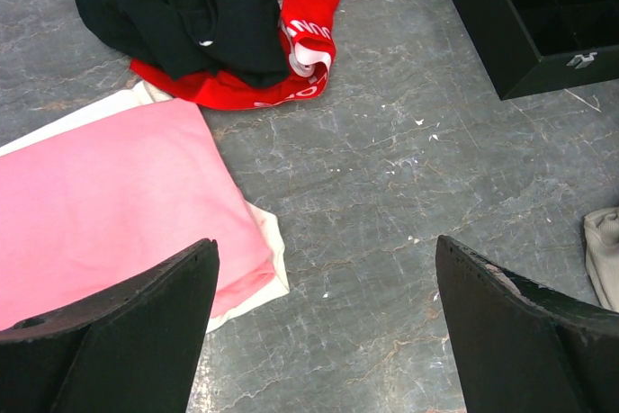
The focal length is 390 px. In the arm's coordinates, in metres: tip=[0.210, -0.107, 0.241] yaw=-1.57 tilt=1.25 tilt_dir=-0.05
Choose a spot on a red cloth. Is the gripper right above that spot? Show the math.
Red cloth: at (219, 93)
Spot straight below the gripper: (290, 307)
Gap right in the image ≈ -0.082 m
Gap up in the image ≈ 0.215 m
Image right, in the arm's axes = (cos(yaw), sin(yaw)) = (cos(-1.57), sin(-1.57)) = (0.001, -1.000)
Image up, in the arm's axes = (-sin(yaw), cos(yaw)) = (1.000, 0.001)
Move = gap right · image right + gap up · image up = -0.082 · (0.001, -1.000) + 0.215 · (1.000, 0.001) = (0.215, 0.082) m
Goal = tip + move = (0.210, -0.107) + (0.215, 0.082) = (0.425, -0.025) m
Distance to move = √(0.215² + 0.082²) = 0.230 m
Lined up (within 0.02 m)? 0.230 ≥ 0.02, so no
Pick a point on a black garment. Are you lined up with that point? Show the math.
Black garment: at (193, 26)
Spot straight below the gripper: (290, 307)
Gap right in the image ≈ -0.108 m
Gap up in the image ≈ 0.265 m
Image right, in the arm's axes = (cos(yaw), sin(yaw)) = (cos(-1.57), sin(-1.57)) = (0.001, -1.000)
Image up, in the arm's axes = (-sin(yaw), cos(yaw)) = (1.000, 0.001)
Move = gap right · image right + gap up · image up = -0.108 · (0.001, -1.000) + 0.265 · (1.000, 0.001) = (0.265, 0.108) m
Goal = tip + move = (0.210, -0.107) + (0.265, 0.108) = (0.475, 0.001) m
Distance to move = √(0.265² + 0.108²) = 0.286 m
Lined up (within 0.02 m)? 0.286 ≥ 0.02, so no
